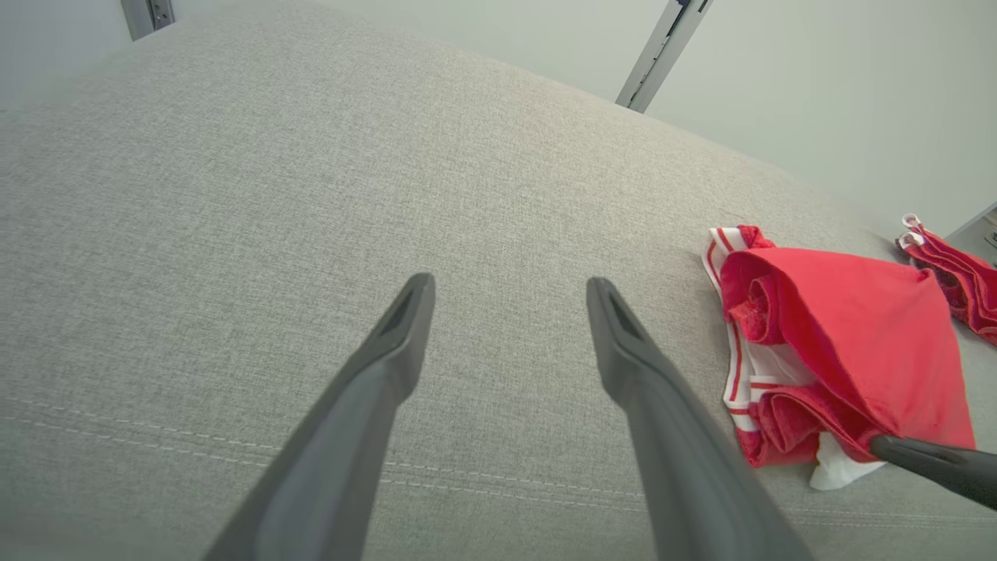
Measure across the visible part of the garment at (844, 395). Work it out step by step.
Actual size ≈ 14.8 cm
Endpoints: (818, 252), (859, 476)
Apparent size = √((859 − 818)² + (476 − 252)²) = 228 px
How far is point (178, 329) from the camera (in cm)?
16.9
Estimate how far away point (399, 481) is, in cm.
17.5
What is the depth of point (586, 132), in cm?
38.7
